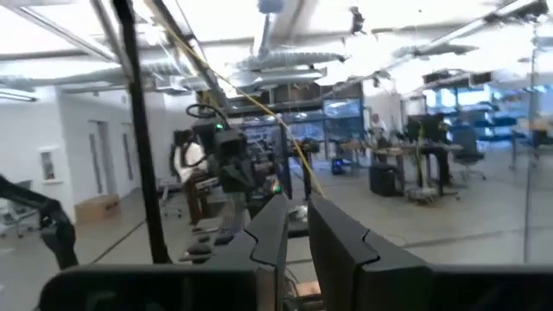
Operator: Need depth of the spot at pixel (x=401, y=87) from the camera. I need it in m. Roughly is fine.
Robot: Its depth is about 5.04 m.
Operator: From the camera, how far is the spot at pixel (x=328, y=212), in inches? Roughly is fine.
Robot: Around 3 in.
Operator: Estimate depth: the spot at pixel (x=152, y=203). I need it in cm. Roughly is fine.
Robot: Around 86 cm.
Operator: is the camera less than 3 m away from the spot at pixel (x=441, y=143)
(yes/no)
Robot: No
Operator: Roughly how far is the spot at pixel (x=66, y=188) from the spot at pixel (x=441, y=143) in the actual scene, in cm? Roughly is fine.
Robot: Around 635 cm.
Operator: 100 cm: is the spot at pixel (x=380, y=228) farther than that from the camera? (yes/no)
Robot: Yes
